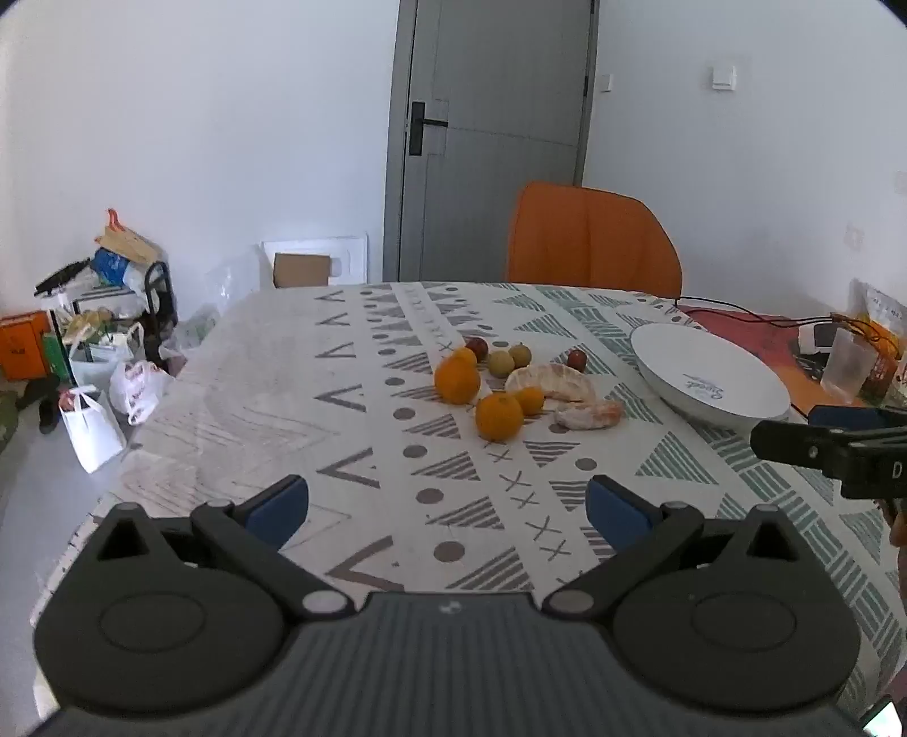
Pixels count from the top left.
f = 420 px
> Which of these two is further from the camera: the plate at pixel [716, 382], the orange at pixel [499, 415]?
the plate
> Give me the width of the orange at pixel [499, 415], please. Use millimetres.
37mm
